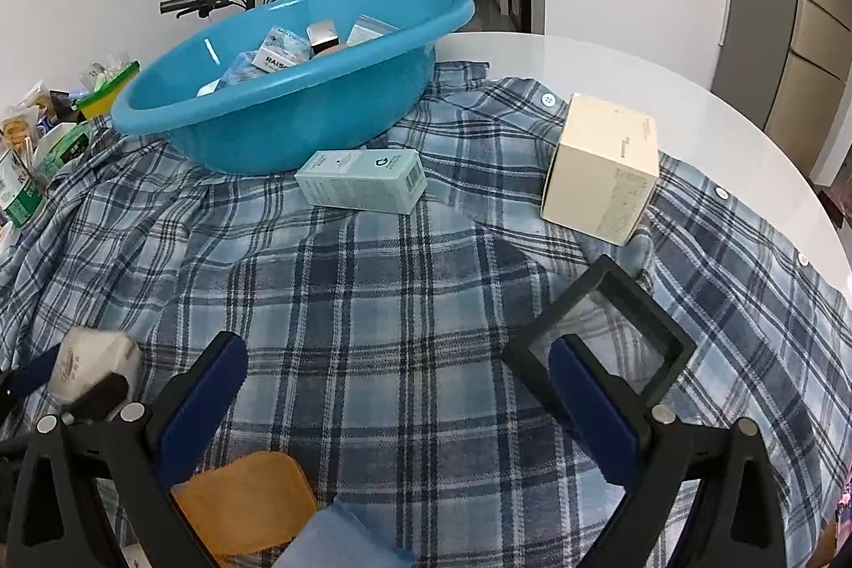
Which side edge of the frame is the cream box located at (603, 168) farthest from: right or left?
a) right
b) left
b
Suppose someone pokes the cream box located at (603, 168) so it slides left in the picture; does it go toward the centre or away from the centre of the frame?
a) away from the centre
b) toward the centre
b
